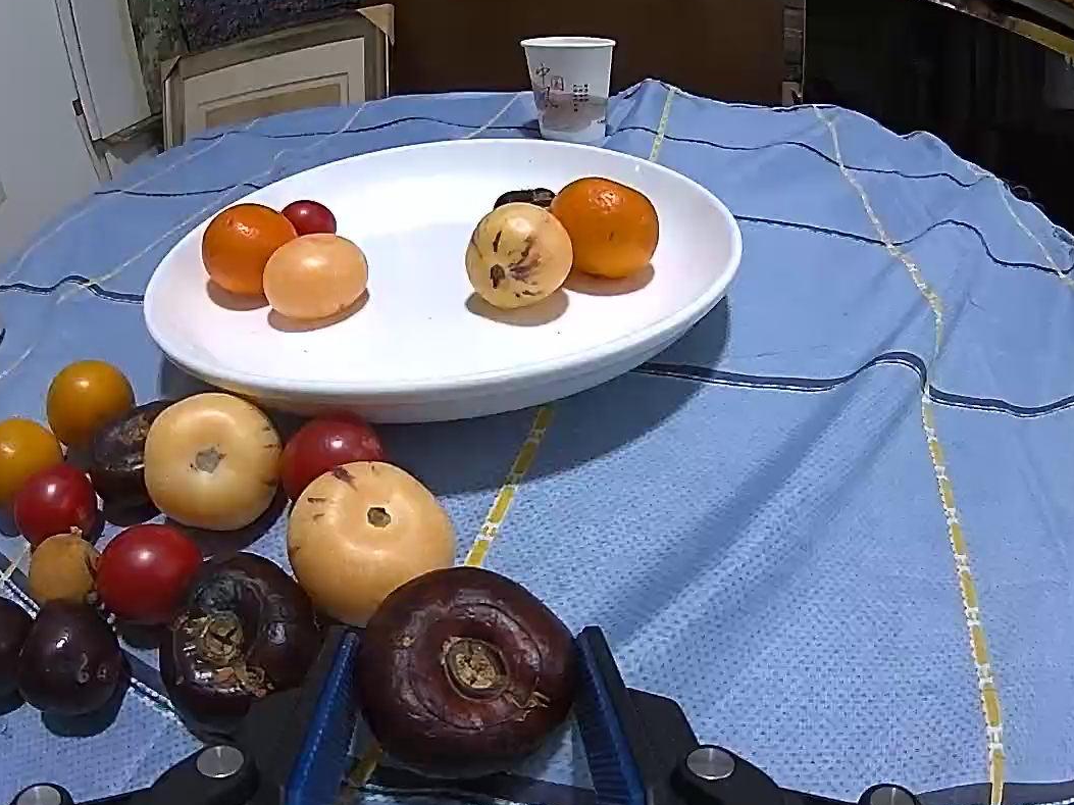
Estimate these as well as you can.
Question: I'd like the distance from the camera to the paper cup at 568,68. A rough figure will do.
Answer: From where the picture was taken, the paper cup at 568,68 is about 15 in away.

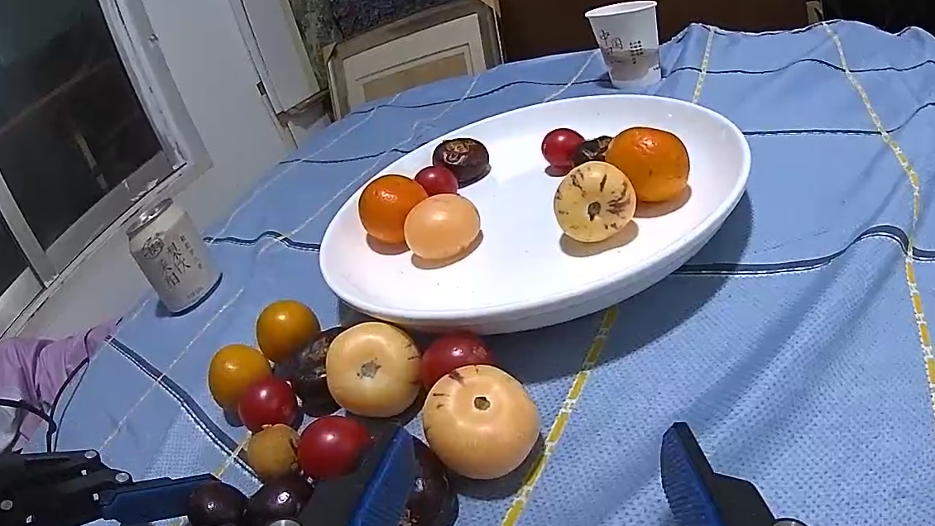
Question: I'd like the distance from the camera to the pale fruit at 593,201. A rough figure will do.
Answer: From where the picture was taken, the pale fruit at 593,201 is about 10 in away.

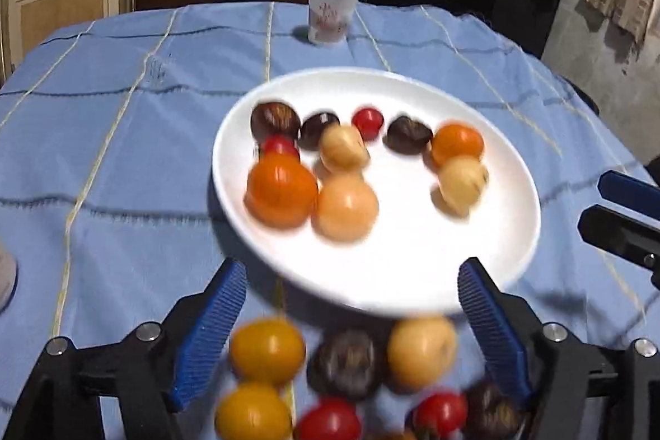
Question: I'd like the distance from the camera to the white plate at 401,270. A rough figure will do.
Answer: From where the picture was taken, the white plate at 401,270 is about 9 in away.

